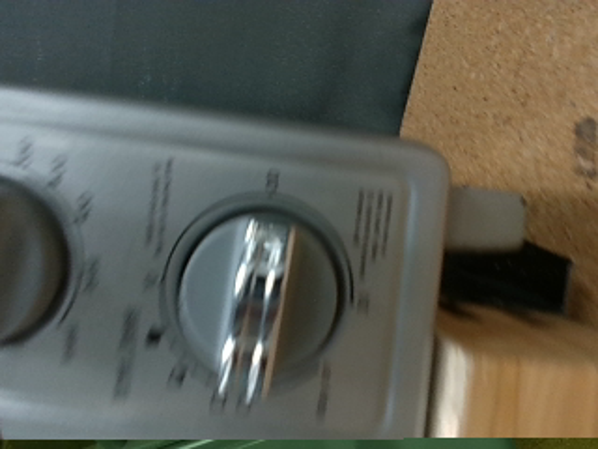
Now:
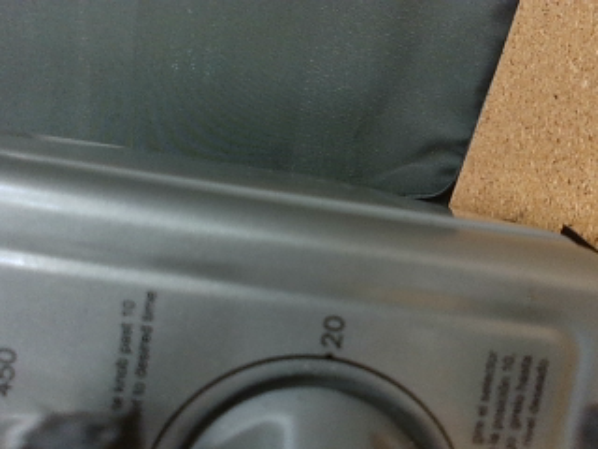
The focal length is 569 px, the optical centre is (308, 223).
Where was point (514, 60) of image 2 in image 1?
[426, 64]
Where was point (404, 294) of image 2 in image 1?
[311, 158]
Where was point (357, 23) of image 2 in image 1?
[301, 38]
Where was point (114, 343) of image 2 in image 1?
[149, 189]
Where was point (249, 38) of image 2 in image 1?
[210, 52]
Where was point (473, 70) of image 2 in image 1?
[397, 75]
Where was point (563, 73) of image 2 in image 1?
[459, 70]
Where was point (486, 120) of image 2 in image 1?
[409, 115]
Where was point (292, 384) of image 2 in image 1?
[251, 211]
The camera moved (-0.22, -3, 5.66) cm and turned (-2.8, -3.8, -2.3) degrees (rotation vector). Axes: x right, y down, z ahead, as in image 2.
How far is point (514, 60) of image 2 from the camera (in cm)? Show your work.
Same point in image 1: (426, 64)
Lens distortion: small
Corrected for the turn = (426, 64) rotated by (2.8, 3.8, 2.3) degrees = (475, 36)
Parallax in x = 475 − 514 = -39 px
Pixels from centre = 475 − 308 = 167 px
Depth = (focal length × move right − pixels from centre × move ahead) / parallax = (569 × (-0.22) − 167 × 5.66) / (-39) = (-125.18 − 945.22) / (-39) = -1070.4 / (-39) = 27.4 cm
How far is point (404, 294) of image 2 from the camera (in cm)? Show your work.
Same point in image 1: (311, 158)
Lens distortion: small
Corrected for the turn = (311, 158) rotated by (2.8, 3.8, 2.3) degrees = (352, 130)
Parallax in y = 130 − 294 = -164 px
Pixels from centre = 130 − 223 = -93 px
Depth = (focal length × move down − pixels from centre × move ahead) / parallax = (569 × (-3) − (-93) × 5.66) / (-164) = (-1707 − (-526.38)) / (-164) = -1180.62 / (-164) = 7.2 cm
